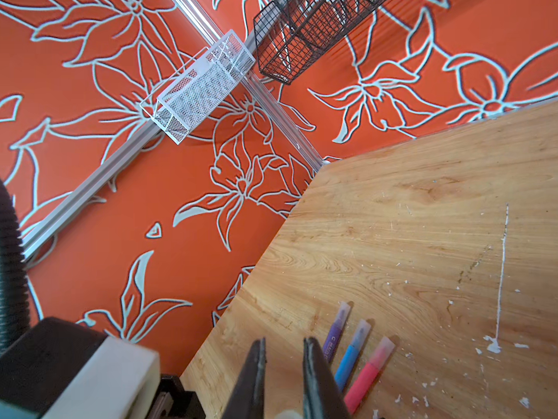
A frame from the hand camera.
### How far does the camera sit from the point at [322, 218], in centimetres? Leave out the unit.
63.6

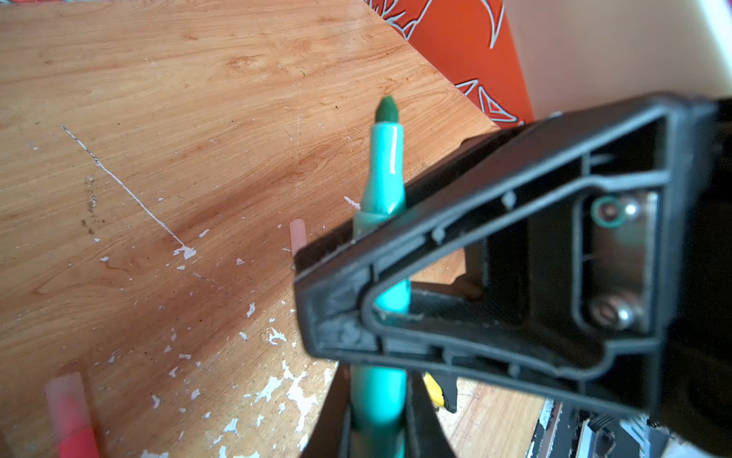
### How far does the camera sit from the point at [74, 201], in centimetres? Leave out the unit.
22.4

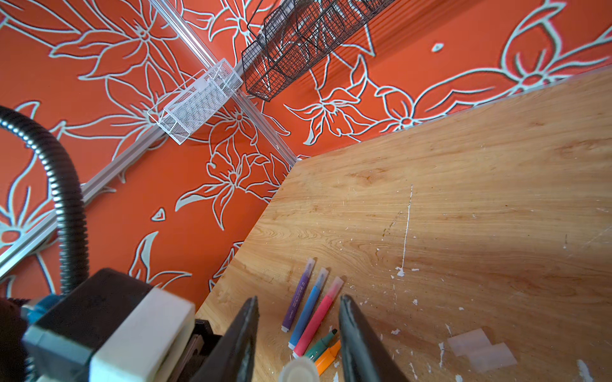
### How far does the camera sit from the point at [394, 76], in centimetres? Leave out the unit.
52.0

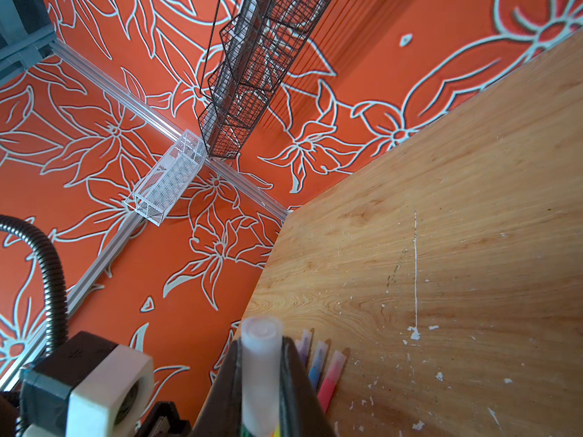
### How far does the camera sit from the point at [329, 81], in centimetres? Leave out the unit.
52.2

